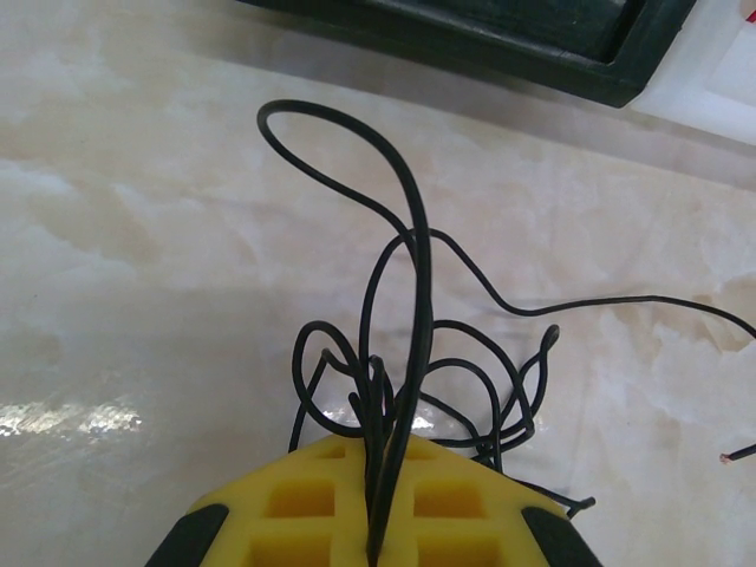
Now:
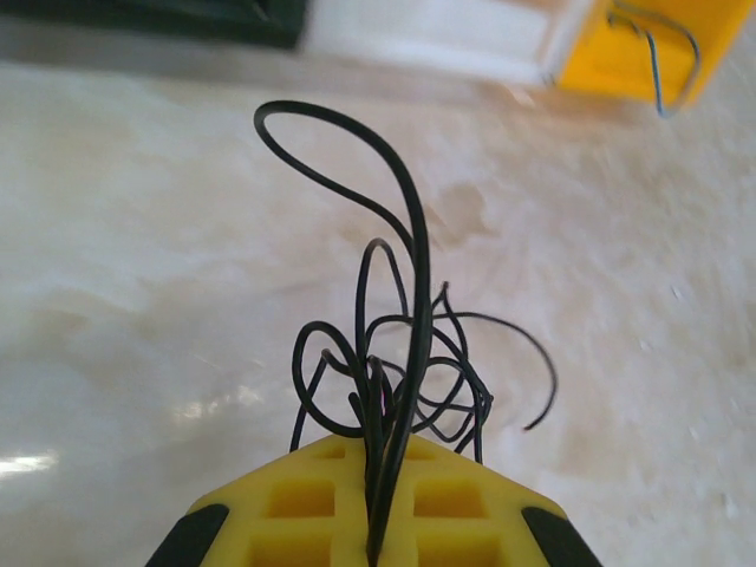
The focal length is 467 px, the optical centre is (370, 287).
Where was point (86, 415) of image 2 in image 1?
hidden
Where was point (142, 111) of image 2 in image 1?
[444, 145]
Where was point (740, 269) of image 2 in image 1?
out of view
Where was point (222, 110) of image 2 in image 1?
[516, 156]
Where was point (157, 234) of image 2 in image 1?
[440, 274]
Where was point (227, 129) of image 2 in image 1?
[518, 176]
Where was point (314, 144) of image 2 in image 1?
[599, 207]
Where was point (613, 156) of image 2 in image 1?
out of view
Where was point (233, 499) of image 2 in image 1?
on the gripper
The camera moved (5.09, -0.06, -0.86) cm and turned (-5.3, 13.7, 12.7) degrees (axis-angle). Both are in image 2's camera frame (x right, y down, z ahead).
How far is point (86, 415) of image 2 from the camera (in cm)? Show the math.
In image 1: hidden, so can't triangulate
Depth: about 12.2 cm
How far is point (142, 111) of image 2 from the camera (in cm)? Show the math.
In image 1: (444, 145)
Lens distortion: small
Without the rotation = (444, 145) rotated by (5.3, -13.7, -12.7) degrees = (294, 96)
Shift in x = 294 - 142 = 152 px
Pixels from centre = 294 - 370 = -76 px
Depth = (focal length * move right - pixels from centre * move ahead) / shift = (467 * 5.09 - (-76) * (-0.86)) / 152 = (2377.03 - 65.36) / 152 = 2311.67 / 152 = 15.2 cm
